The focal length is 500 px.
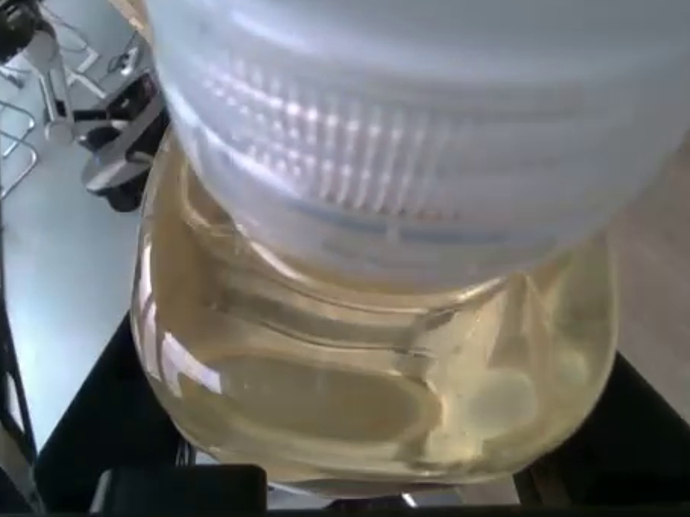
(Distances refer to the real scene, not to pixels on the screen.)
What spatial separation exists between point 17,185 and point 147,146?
168.6 centimetres

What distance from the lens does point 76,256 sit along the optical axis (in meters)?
2.188

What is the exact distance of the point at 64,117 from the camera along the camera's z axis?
6.140 ft

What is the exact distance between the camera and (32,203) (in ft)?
8.907

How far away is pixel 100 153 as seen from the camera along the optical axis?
6.473ft

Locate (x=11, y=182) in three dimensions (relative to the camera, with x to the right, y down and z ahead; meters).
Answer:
(-2.206, -0.502, 3.004)

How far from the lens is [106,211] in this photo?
7.410 ft

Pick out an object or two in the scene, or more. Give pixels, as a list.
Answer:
- pale yellow liquid [382, 363]

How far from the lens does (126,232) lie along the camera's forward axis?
207.5 cm

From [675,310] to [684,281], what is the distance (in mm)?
21

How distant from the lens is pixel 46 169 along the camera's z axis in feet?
9.369

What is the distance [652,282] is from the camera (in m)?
0.350

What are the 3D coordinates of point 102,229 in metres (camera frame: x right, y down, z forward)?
(-1.143, -0.136, 2.197)
